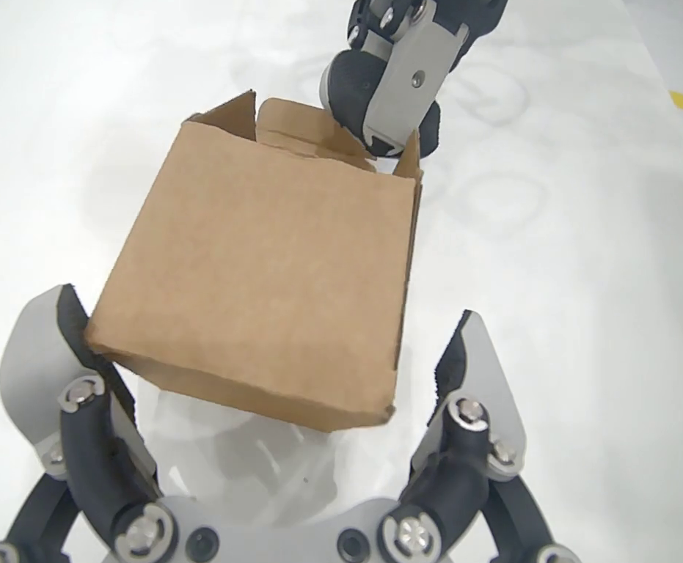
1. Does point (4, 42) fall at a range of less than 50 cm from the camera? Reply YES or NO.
YES.
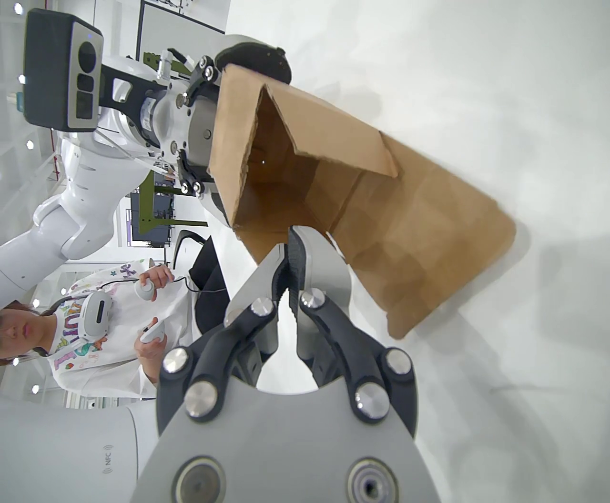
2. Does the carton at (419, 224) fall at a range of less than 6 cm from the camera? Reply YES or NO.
NO.
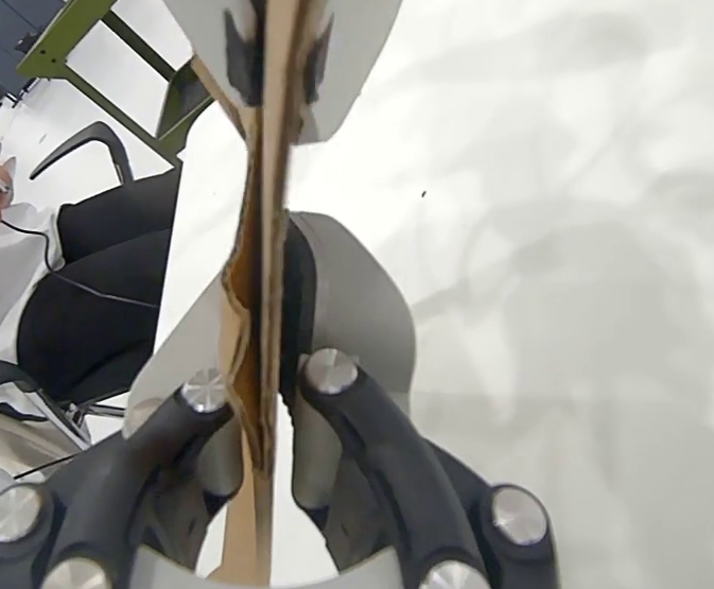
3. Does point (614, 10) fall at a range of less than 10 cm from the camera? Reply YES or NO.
NO.
